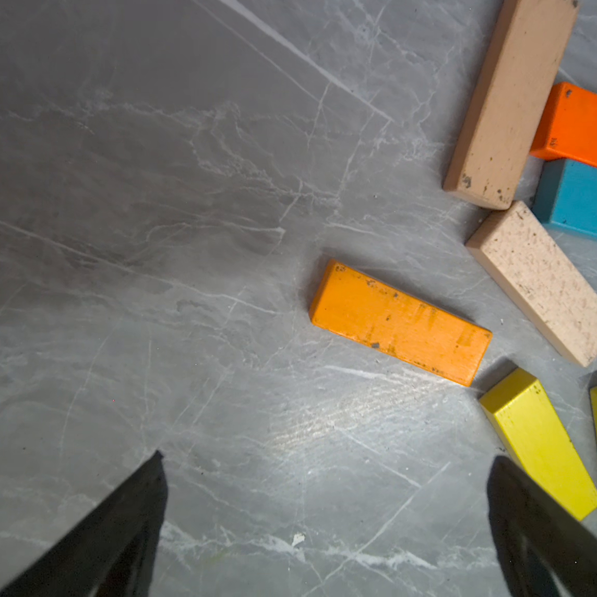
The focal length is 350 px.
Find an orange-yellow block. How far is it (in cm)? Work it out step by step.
Location: (360, 308)
Edges: (318, 289), (479, 363)
Size in the image = √((479 - 318)² + (363 - 289)²) = 177 px
Real size ≈ 8.6 cm
Depth = focal length × real size / size in the image = 350 × 8.6 / 177 = 17.0 cm
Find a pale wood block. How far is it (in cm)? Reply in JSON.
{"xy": [513, 248], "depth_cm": 16.5}
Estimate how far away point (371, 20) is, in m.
0.154
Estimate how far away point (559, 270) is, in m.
0.171
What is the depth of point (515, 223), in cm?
16.3
